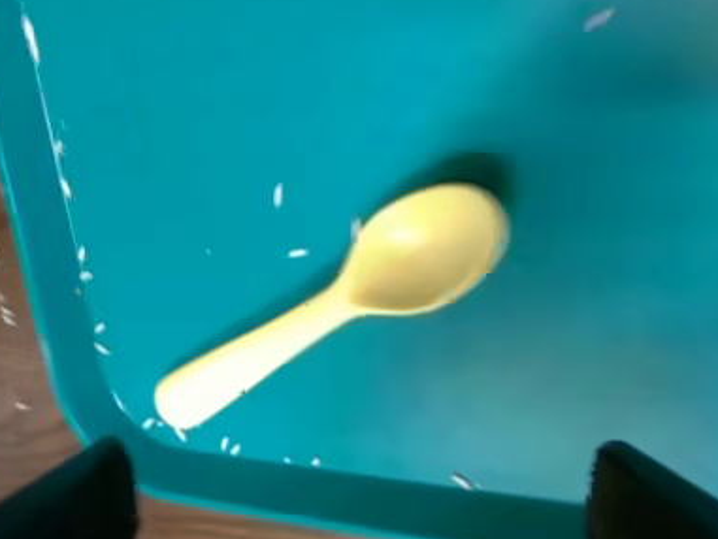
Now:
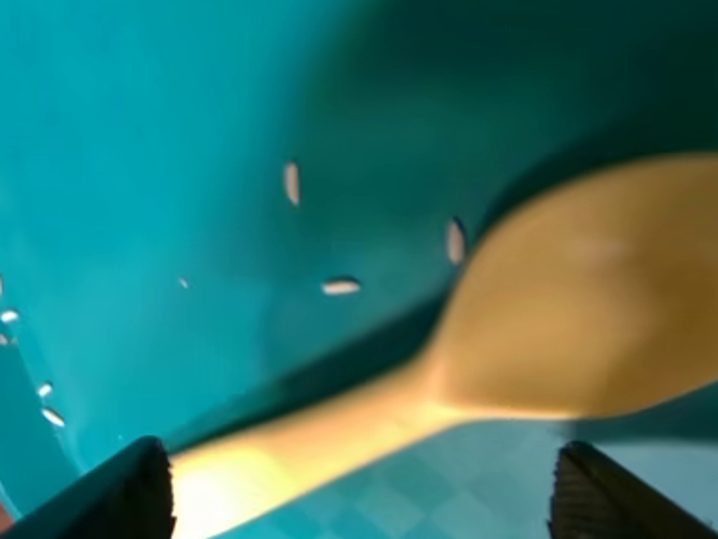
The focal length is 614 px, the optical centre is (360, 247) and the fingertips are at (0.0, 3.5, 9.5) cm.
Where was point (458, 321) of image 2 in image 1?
[350, 258]
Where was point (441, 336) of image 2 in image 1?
[342, 267]
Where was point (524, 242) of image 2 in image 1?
[385, 223]
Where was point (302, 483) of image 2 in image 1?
[265, 370]
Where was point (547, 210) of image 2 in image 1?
[396, 208]
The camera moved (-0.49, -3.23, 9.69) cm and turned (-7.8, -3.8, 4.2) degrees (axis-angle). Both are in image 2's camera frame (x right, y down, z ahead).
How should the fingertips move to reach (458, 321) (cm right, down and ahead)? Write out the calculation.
In image 1: (350, 258)
Lens distortion: small
With the camera's turn undone = (350, 258) rotated by (7.8, 3.8, -4.2) degrees = (389, 173)
Disparity in y = 173 - 321 = -148 px
Pixels from centre = 173 - 247 = -74 px
Depth = (focal length * move down - pixels from centre * move ahead) / disparity = (614 * (-3.23) - (-74) * 9.69) / (-148) = (-1983.22 - (-717.06)) / (-148) = -1266.16 / (-148) = 8.6 cm
Right of the camera = (x - centre x) * depth / focal length = (458 - 360) * 8.6 / 614 = 1.4 cm
Down from the camera = (y - centre y) * depth / focal length = (321 - 247) * 8.6 / 614 = 1.0 cm
Offset = (right, down, depth) - fingertips = (1.4, 1.0, 8.6) - (0.0, 3.5, 9.5) = (1.4, -2.5, -0.9) cm
Between the fingers? no
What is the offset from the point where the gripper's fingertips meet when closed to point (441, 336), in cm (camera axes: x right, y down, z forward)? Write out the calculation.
In image 1: (342, 267)
Lens distortion: small
With the camera's turn undone = (342, 267) rotated by (7.8, 3.8, -4.2) degrees = (381, 183)
Disparity in y = 183 - 336 = -153 px
Pixels from centre = 183 - 247 = -64 px
Depth = (focal length * move down - pixels from centre * move ahead) / disparity = (614 * (-3.23) - (-64) * 9.69) / (-153) = (-1983.22 - (-620.16)) / (-153) = -1363.06 / (-153) = 8.9 cm
Right of the camera = (x - centre x) * depth / focal length = (441 - 360) * 8.9 / 614 = 1.2 cm
Down from the camera = (y - centre y) * depth / focal length = (336 - 247) * 8.9 / 614 = 1.3 cm
Offset = (right, down, depth) - fingertips = (1.2, 1.3, 8.9) - (0.0, 3.5, 9.5) = (1.2, -2.2, -0.6) cm
Between the fingers? no
